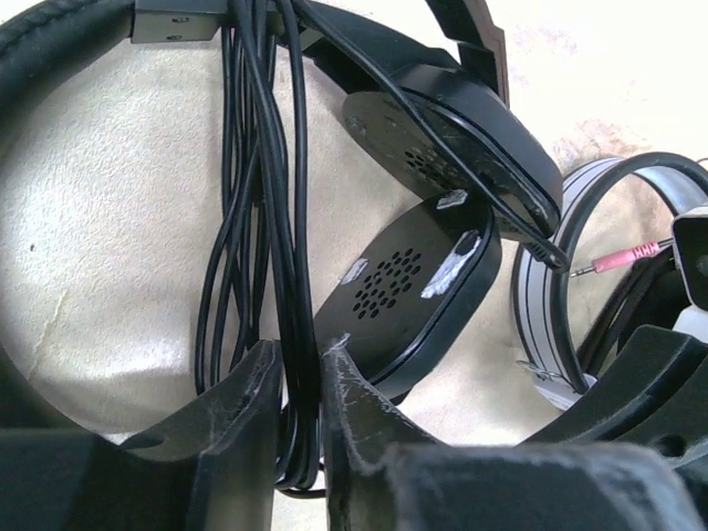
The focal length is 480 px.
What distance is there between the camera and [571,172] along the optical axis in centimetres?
28.2

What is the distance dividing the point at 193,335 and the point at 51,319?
1.86 inches

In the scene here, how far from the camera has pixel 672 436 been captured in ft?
0.465

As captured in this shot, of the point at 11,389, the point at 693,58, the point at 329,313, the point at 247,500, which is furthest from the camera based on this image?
the point at 693,58

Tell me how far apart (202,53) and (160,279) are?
79 mm

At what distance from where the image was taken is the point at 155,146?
0.156m

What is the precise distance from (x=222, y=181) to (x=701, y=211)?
6.97 inches

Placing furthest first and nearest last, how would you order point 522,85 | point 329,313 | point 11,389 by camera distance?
point 522,85
point 329,313
point 11,389

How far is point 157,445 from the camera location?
2.61 inches

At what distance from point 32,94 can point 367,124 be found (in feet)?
0.348

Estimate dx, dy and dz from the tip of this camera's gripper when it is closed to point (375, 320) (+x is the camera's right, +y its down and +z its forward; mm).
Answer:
(23, -8, 15)

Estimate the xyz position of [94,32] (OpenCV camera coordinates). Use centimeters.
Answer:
(-7.2, -6.5, 12.7)

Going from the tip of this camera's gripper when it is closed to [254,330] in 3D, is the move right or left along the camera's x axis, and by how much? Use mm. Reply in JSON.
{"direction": "left", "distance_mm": 22}

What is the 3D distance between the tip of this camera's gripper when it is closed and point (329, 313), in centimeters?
4.0

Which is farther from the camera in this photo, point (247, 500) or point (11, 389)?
point (11, 389)

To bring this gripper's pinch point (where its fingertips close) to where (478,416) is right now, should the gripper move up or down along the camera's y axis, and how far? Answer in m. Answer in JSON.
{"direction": "down", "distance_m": 0.061}

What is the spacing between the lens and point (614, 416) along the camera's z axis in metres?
0.157

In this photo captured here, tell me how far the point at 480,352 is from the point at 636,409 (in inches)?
4.48

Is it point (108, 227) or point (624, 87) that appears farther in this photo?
point (624, 87)

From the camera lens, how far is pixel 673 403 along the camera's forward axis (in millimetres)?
150

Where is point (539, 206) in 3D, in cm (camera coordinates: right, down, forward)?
(6.0, -1.9, 15.7)

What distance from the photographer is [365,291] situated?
179 millimetres

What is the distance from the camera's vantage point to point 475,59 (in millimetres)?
158

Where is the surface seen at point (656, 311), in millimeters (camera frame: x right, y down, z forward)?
(194, 30, 315)

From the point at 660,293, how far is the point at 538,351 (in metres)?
0.115

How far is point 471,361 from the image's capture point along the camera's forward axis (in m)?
0.266
